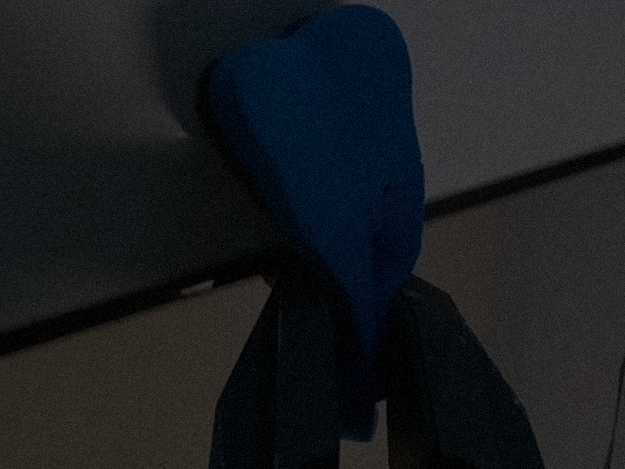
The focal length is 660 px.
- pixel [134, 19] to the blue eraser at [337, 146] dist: 38 mm.
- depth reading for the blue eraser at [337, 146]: 100 mm.
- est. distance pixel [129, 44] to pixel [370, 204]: 46 mm.
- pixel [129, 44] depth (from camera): 105 mm.
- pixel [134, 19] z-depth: 104 mm.
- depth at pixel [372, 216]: 106 mm.
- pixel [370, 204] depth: 105 mm.
